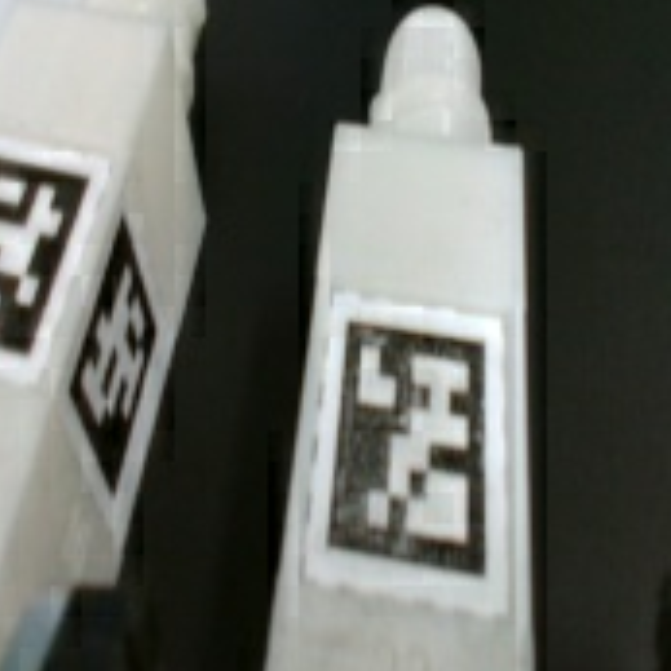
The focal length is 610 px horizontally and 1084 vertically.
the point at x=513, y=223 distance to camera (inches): 3.5
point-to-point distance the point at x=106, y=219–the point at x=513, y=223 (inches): 2.4
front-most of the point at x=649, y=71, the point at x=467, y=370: point at x=467, y=370
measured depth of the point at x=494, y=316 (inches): 3.3
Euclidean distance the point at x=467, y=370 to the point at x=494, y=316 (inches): 0.3
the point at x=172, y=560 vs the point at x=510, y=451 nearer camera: point at x=510, y=451
